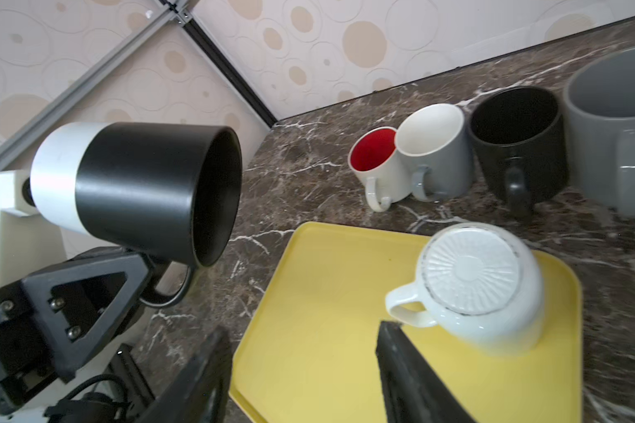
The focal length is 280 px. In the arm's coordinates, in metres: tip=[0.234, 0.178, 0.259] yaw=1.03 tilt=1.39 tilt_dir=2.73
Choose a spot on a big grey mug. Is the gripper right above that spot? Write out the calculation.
Big grey mug: pixel (634, 94)
Spot straight below the gripper: below the image
Gap right in the image ~ 0.237 m
Gap up in the image ~ 0.189 m
Image right, in the arm's axes = (cos(yaw), sin(yaw)) = (cos(1.03), sin(1.03)) = (0.515, 0.857)
Image up, in the arm's axes = (-sin(yaw), cos(yaw)) = (-0.857, 0.515)
Move = gap right * image right + gap up * image up = 0.237 * (0.515, 0.857) + 0.189 * (-0.857, 0.515) = (-0.040, 0.300) m
Target = tip + move = (0.234, 0.178) + (-0.040, 0.300) = (0.194, 0.478) m
Distance to move = sqrt((-0.040)**2 + 0.300**2) = 0.303 m
Lined up (within 0.02 m)? 0.303 >= 0.02, so no
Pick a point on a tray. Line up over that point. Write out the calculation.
Tray: pixel (304, 375)
Spot straight below the gripper: below the image
Gap right in the image ~ -0.180 m
Gap up in the image ~ 0.083 m
Image right, in the arm's axes = (cos(yaw), sin(yaw)) = (cos(1.03), sin(1.03)) = (0.515, 0.857)
Image up, in the arm's axes = (-sin(yaw), cos(yaw)) = (-0.857, 0.515)
Move = gap right * image right + gap up * image up = -0.180 * (0.515, 0.857) + 0.083 * (-0.857, 0.515) = (-0.164, -0.112) m
Target = tip + move = (0.234, 0.178) + (-0.164, -0.112) = (0.070, 0.066) m
Distance to move = sqrt((-0.164)**2 + (-0.112)**2) = 0.199 m
Lined up already (within 0.02 m)? 0.199 >= 0.02, so no
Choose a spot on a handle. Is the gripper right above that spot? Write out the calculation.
Handle: pixel (629, 139)
Spot straight below the gripper: below the image
Gap right in the image ~ 0.190 m
Gap up in the image ~ 0.132 m
Image right, in the arm's axes = (cos(yaw), sin(yaw)) = (cos(1.03), sin(1.03)) = (0.515, 0.857)
Image up, in the arm's axes = (-sin(yaw), cos(yaw)) = (-0.857, 0.515)
Move = gap right * image right + gap up * image up = 0.190 * (0.515, 0.857) + 0.132 * (-0.857, 0.515) = (-0.015, 0.231) m
Target = tip + move = (0.234, 0.178) + (-0.015, 0.231) = (0.219, 0.409) m
Distance to move = sqrt((-0.015)**2 + 0.231**2) = 0.231 m
Lined up (within 0.02 m)? 0.231 >= 0.02, so no
